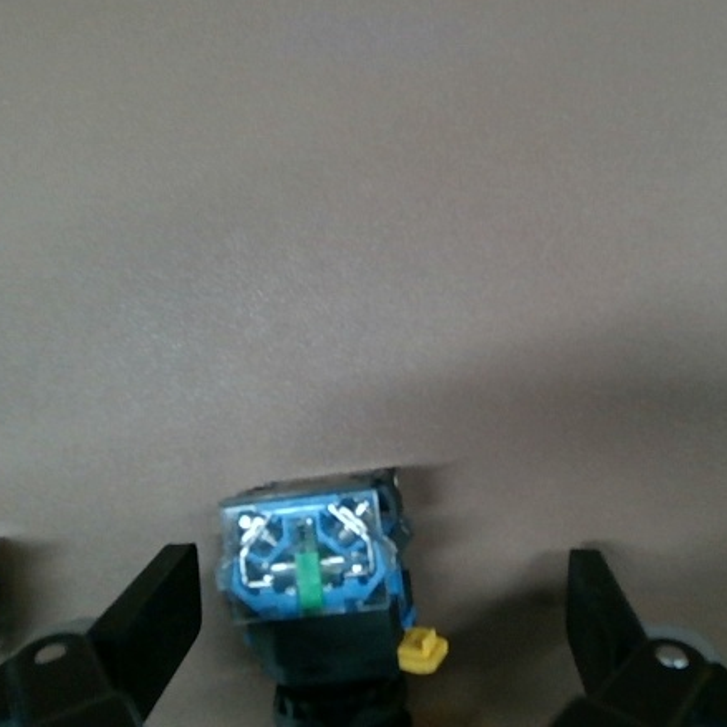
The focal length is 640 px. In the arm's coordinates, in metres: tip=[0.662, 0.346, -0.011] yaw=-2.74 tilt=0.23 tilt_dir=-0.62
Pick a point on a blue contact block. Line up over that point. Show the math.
Blue contact block: pixel (307, 570)
Going straight down, the gripper lands at: (390, 565)
Gap right in the image ≈ -0.010 m
Gap up in the image ≈ 0.009 m
Image right, in the arm's axes = (cos(yaw), sin(yaw)) = (cos(-2.74), sin(-2.74)) = (-0.920, -0.391)
Image up, in the arm's axes = (-sin(yaw), cos(yaw)) = (0.391, -0.920)
Move = gap right × image right + gap up × image up = -0.010 × (-0.920, -0.391) + 0.009 × (0.391, -0.920) = (0.013, -0.004) m
Target = tip + move = (0.662, 0.346) + (0.013, -0.004) = (0.675, 0.342) m
Distance to move = √(0.013² + (-0.004)²) = 0.014 m
Lined up already (within 0.02 m)? 0.014 < 0.02, so yes
